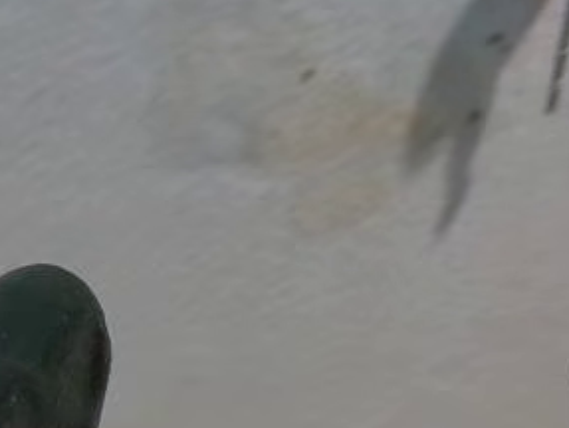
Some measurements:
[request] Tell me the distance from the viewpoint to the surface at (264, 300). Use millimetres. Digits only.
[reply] 267
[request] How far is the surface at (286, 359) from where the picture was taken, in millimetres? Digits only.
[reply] 283
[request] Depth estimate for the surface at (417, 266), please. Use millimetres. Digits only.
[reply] 291
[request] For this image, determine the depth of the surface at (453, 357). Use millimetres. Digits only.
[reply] 324
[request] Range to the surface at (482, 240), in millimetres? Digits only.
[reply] 300
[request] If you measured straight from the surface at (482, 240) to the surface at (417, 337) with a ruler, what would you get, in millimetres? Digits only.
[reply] 45
